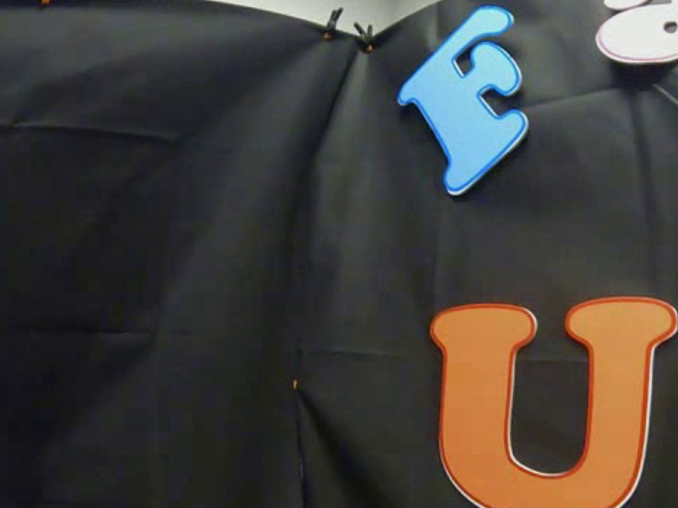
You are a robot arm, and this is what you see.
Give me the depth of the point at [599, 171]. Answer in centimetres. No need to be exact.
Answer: 46 centimetres.
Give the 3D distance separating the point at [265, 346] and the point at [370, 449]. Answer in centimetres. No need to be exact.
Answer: 25 centimetres.
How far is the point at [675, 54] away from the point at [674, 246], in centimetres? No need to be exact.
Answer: 28 centimetres.
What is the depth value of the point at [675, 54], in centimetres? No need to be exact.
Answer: 40 centimetres.
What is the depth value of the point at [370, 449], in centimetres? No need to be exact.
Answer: 61 centimetres.
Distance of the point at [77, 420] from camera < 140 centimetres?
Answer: Yes.
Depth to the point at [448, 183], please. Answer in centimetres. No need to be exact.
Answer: 63 centimetres.
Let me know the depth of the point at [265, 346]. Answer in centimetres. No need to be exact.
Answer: 74 centimetres.
